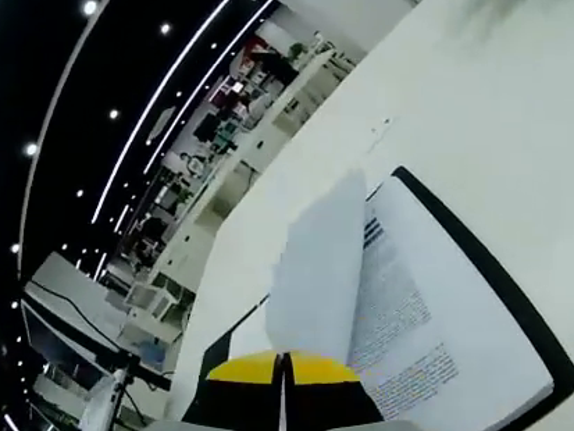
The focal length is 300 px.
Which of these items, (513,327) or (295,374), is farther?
(513,327)

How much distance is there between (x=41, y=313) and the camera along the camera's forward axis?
1.303 feet

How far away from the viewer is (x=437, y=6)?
618 mm

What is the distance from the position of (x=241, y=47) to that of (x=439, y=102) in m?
6.98

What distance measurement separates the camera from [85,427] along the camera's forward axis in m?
0.48

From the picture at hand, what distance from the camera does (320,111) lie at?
94.8cm

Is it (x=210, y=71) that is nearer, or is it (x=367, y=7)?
(x=367, y=7)

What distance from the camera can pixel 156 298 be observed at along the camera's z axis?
9.918 ft

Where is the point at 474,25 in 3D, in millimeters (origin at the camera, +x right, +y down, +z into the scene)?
(352, -357, 377)

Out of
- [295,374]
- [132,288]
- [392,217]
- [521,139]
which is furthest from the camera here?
[132,288]

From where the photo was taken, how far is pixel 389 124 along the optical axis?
0.46 meters

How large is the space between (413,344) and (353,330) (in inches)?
2.72

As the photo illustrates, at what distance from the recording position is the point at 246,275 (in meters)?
0.58

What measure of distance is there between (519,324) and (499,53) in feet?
1.20

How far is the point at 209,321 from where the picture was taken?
0.61 metres

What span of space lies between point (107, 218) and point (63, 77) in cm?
388.3

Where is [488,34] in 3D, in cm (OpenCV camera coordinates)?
(33.2, -30.0, 32.5)

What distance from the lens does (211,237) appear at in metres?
2.65

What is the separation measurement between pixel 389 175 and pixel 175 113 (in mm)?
6445

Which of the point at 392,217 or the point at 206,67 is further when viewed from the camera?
the point at 206,67

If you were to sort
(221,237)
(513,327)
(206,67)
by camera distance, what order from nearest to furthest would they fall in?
(513,327) → (221,237) → (206,67)

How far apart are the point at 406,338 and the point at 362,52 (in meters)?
2.75

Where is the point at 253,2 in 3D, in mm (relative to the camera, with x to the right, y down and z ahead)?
(-720, -4949, 5442)
